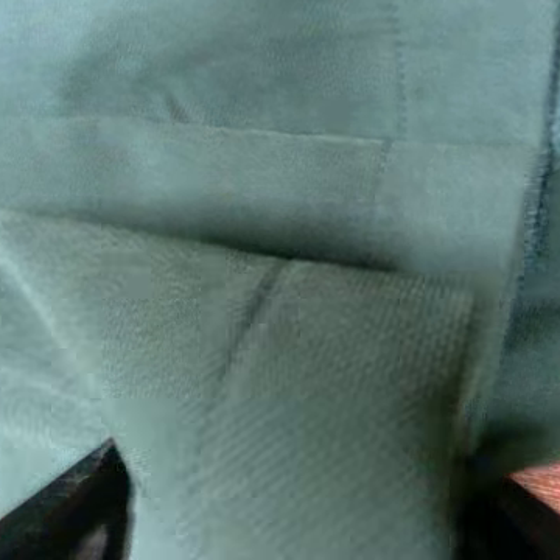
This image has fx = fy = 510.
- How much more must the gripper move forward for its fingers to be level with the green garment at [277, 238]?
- The green garment at [277, 238]: 2.0 cm.
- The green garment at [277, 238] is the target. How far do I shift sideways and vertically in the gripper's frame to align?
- It's 0.3 cm left and 3.8 cm up.
